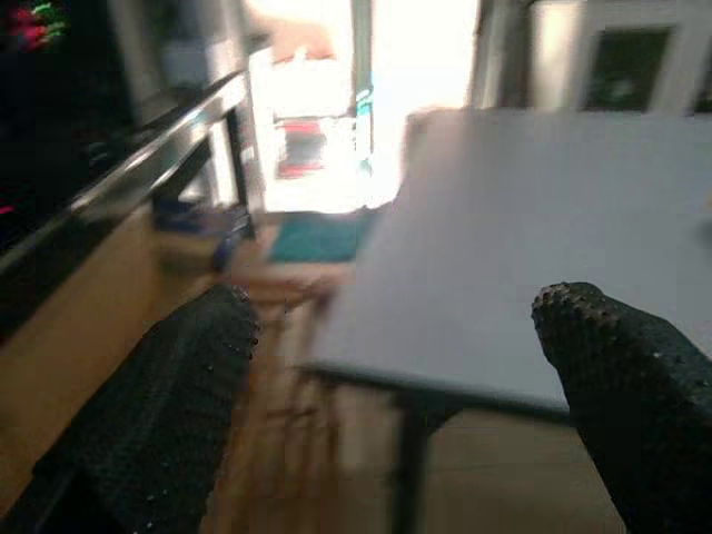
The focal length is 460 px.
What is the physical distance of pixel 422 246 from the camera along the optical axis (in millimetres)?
356

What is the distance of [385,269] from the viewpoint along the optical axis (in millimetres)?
327

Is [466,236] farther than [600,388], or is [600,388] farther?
[466,236]

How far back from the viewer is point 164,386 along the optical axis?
6.4 cm

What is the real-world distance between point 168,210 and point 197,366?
36.93 inches

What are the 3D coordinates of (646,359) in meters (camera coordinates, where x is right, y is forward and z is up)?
(0.043, 0.068, -0.014)

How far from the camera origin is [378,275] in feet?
1.055

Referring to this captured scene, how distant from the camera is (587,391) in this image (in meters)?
0.081

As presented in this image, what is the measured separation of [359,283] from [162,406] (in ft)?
0.830

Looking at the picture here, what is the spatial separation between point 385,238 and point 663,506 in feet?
1.024

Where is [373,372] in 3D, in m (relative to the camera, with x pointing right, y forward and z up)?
(0.006, 0.240, -0.055)

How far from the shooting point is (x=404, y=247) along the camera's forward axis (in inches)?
13.98

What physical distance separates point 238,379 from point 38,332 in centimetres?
48.9

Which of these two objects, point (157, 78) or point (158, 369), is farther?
point (157, 78)

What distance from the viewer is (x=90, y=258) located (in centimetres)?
57.0

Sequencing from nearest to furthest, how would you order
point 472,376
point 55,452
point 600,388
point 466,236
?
point 55,452, point 600,388, point 472,376, point 466,236

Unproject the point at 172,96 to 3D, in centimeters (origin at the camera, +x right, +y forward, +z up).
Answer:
(-35.0, 84.0, 31.9)

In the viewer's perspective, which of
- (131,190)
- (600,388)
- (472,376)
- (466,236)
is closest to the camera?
(600,388)

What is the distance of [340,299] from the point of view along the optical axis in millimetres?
297

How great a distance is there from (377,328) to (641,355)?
0.205 m

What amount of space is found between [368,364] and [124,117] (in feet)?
2.161

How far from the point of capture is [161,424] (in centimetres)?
6.1

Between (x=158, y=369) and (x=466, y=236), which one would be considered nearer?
(x=158, y=369)
